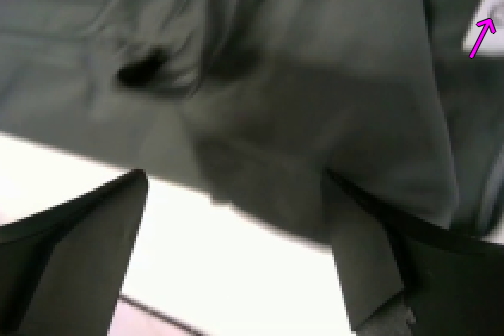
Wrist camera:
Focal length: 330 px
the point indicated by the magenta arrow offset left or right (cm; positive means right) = +8.6
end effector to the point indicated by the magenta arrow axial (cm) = 1.7
